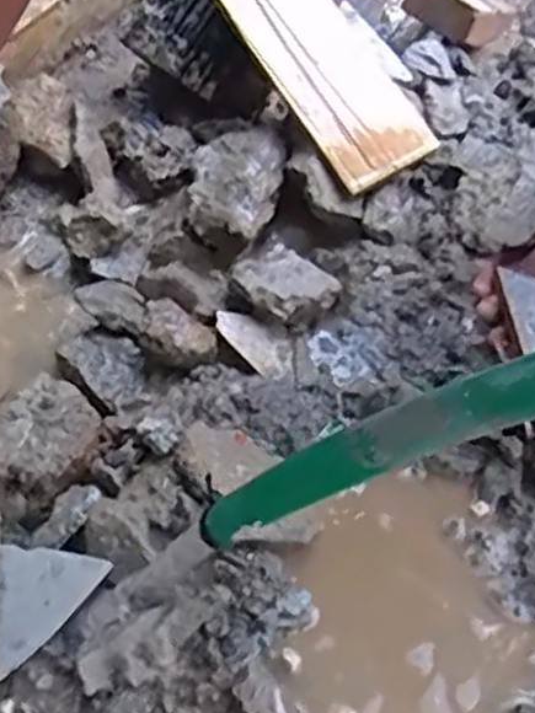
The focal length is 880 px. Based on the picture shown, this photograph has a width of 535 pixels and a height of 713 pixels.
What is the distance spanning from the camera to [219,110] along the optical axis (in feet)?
2.615

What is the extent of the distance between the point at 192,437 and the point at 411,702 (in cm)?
22.9

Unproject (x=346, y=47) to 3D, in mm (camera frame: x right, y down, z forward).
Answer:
(66, -266, 783)

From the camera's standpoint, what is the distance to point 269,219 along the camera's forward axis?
2.405ft

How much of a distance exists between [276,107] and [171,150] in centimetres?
11.5

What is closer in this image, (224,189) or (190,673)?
(190,673)

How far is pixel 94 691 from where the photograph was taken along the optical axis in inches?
20.76

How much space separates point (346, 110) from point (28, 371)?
0.340 meters

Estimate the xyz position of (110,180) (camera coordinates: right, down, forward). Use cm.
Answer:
(-13.5, -15.0, 75.3)

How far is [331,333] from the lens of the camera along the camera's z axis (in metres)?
0.696

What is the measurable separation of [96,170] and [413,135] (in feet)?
0.882

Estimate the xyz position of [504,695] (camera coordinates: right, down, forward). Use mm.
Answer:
(149, 214, 555)

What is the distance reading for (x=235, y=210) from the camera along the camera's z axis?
0.712 m

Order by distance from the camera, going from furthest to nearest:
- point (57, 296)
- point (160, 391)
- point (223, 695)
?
1. point (57, 296)
2. point (160, 391)
3. point (223, 695)

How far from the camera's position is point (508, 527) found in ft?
1.986

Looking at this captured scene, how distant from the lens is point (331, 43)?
77.8 centimetres

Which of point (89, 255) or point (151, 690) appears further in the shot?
point (89, 255)

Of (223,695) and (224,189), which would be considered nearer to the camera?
(223,695)

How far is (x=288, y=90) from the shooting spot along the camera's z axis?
74.8cm

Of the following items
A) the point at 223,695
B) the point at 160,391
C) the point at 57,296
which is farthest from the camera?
the point at 57,296

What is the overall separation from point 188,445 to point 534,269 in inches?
12.47

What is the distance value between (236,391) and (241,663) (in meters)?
0.199

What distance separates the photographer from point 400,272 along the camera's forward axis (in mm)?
723
